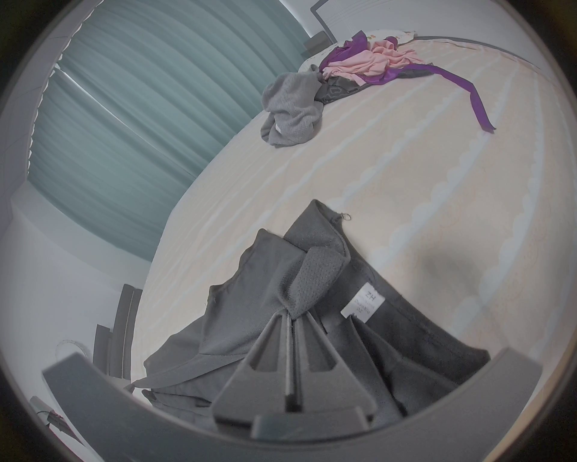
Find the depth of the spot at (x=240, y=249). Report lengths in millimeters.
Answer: I'd say 234 millimeters.
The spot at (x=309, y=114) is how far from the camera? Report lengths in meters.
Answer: It's about 0.257 meters away.
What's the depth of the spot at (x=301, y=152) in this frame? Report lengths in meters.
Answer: About 0.265 meters.
